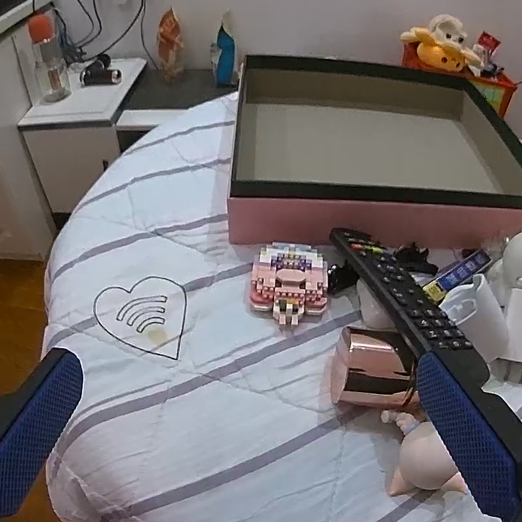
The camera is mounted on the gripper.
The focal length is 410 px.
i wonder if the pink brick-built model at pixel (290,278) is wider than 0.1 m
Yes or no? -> No.
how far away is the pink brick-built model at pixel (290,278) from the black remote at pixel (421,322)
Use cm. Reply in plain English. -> As the crow flies, the black remote at pixel (421,322) to the pink brick-built model at pixel (290,278) is 9.0 cm.
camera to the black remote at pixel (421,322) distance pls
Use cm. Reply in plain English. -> The camera sees the black remote at pixel (421,322) at a depth of 20.2 cm.
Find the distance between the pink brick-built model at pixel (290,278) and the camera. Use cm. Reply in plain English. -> The range from the camera to the pink brick-built model at pixel (290,278) is 25.8 cm.
